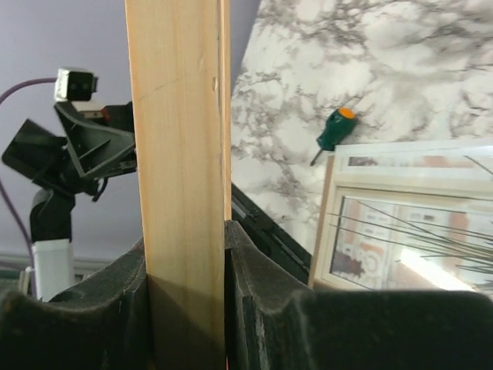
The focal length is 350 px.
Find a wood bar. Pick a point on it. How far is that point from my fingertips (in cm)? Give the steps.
Where the fingertips would meet: at (198, 227), depth ~ 14.9 cm
Wood bar: at (172, 4), depth ~ 7.2 cm
Ahead = object depth - fingertip depth = 7.2 - 14.9 = -7.7 cm
Right of the fingertips ~ -0.2 cm
Down from the fingertips ~ -5.7 cm
Straight-line distance = sqrt(ahead**2 + right**2 + down**2) = sqrt((-7.7)**2 + (-0.2)**2 + (-5.7)**2) = 9.6 cm
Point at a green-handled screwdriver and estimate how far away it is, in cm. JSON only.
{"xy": [340, 122], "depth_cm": 44.0}
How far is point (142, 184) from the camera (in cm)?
8.2
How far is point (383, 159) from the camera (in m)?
0.400
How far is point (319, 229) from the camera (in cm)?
47.5
